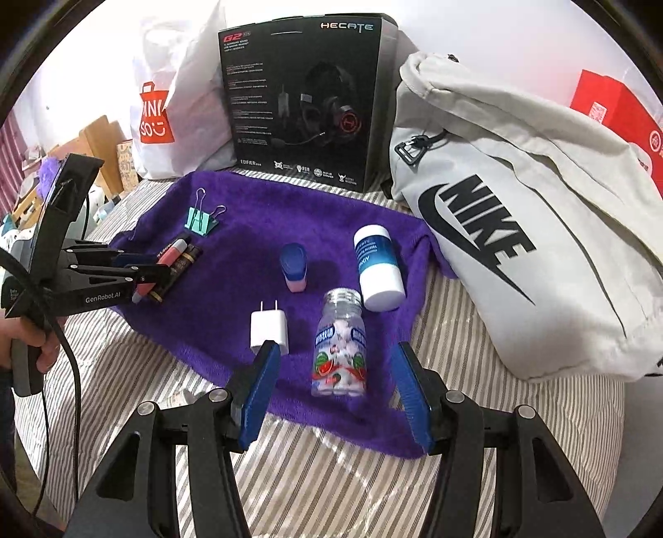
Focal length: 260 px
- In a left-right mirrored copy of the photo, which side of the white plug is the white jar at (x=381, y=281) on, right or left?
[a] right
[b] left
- [b]
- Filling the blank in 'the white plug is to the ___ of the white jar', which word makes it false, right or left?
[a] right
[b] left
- [a]
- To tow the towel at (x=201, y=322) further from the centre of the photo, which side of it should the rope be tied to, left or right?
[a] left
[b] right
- [a]
